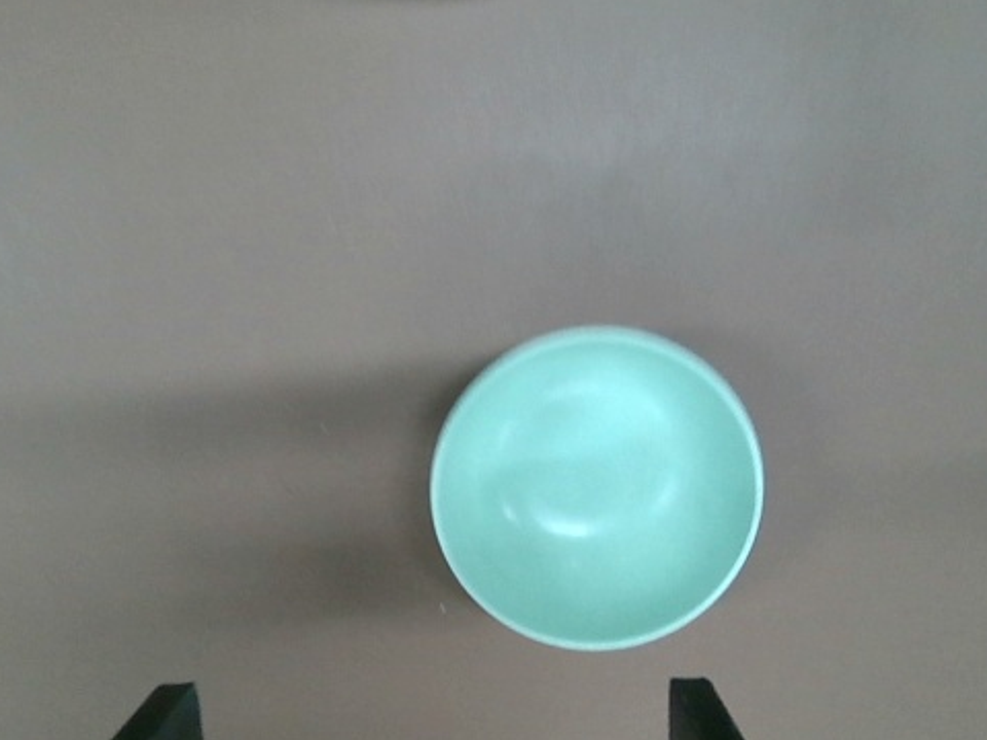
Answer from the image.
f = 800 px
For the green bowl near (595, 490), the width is 5 in.
